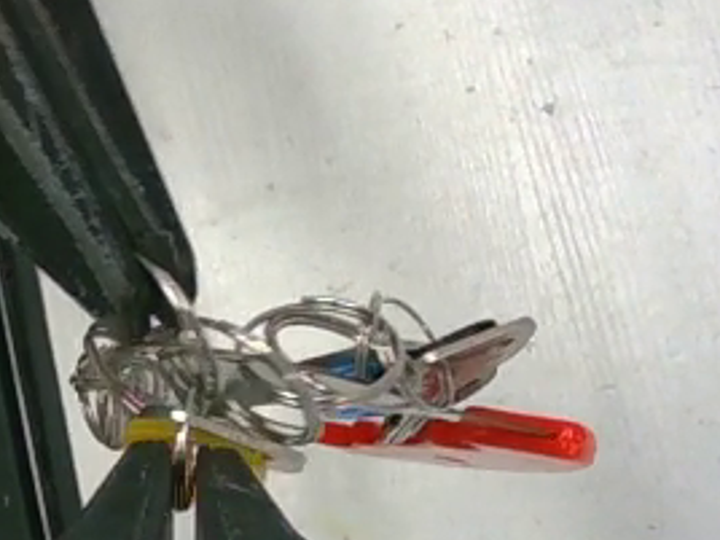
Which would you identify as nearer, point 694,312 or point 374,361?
point 374,361

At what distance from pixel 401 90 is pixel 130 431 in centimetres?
31.6

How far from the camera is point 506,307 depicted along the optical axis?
42.8 cm

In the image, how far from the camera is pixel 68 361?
441 mm

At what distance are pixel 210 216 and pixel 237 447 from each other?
31.0cm

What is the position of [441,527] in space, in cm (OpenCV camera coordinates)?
(3.2, 10.2, 41.9)

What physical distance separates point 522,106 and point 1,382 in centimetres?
24.6

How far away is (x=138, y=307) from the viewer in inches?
5.53

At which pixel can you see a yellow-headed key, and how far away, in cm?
(149,425), 14.2 cm

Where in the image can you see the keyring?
(261, 361)

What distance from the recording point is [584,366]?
0.423 m

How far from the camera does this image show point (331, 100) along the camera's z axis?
17.53 inches

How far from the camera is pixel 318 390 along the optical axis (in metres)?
0.141

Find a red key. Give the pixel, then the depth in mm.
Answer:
(490,436), 168 mm

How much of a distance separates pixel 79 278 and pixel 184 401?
2.3cm

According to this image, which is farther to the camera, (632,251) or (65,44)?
(632,251)

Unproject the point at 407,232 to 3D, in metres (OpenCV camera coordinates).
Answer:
(0.018, -0.015, 0.436)

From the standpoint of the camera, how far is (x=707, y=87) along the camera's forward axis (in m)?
0.433

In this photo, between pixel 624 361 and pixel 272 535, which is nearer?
pixel 272 535

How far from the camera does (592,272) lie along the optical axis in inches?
16.84
